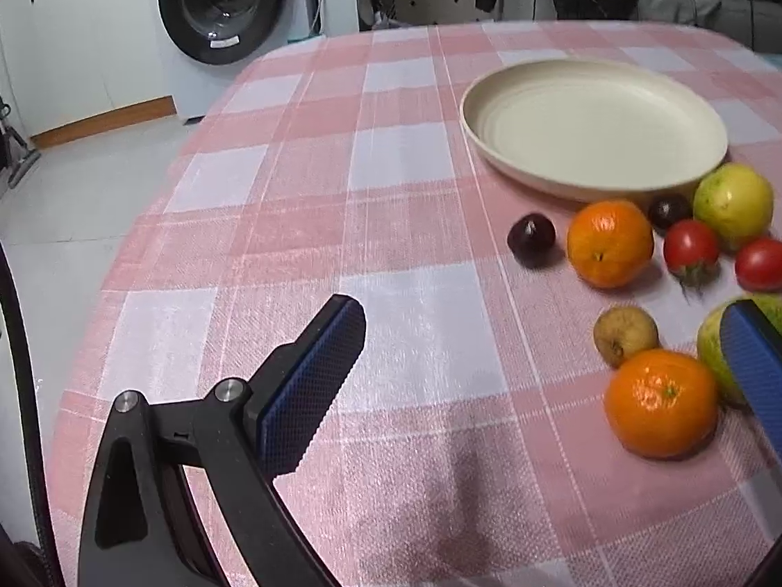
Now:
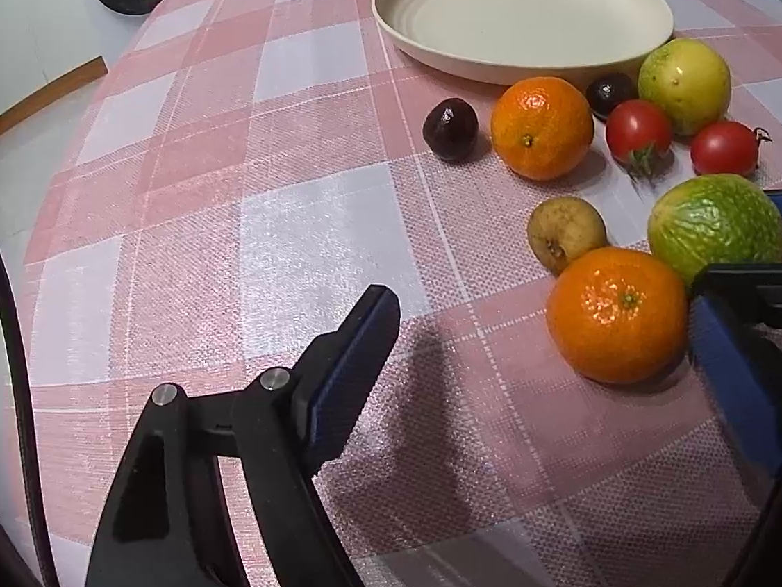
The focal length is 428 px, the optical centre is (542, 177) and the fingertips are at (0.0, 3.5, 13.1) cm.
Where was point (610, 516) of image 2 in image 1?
[640, 562]
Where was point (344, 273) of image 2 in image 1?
[433, 354]
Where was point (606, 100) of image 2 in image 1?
[665, 218]
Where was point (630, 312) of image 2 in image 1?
[669, 401]
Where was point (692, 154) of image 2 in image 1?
[736, 267]
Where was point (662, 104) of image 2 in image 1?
[712, 224]
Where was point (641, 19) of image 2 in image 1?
[699, 142]
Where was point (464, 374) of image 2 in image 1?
[532, 442]
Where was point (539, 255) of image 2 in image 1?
[601, 352]
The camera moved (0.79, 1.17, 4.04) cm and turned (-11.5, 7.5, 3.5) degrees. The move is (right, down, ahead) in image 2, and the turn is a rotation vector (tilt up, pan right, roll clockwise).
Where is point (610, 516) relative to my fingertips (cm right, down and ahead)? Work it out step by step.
Same point in image 1: (640, 562)
Lens distortion: too large to triangulate
Depth by eye ≈ 11.5 cm
Right of the camera ≈ 2.4 cm
Down from the camera ≈ 12.0 cm
Offset = (right, down, depth) − fingertips = (2.4, 12.0, 11.5) − (0.0, 3.5, 13.1) = (2.4, 8.5, -1.6) cm
If I closed now, would that point be between the fingertips? no
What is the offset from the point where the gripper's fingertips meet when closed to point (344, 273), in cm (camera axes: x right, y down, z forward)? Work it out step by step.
Same point in image 1: (433, 354)
Lens distortion: too large to triangulate
Depth by eye ≈ 17.2 cm
Right of the camera ≈ -8.8 cm
Down from the camera ≈ 4.2 cm
Offset = (right, down, depth) − fingertips = (-8.8, 4.2, 17.2) − (0.0, 3.5, 13.1) = (-8.8, 0.7, 4.1) cm
If I closed now, would that point be between the fingertips? no
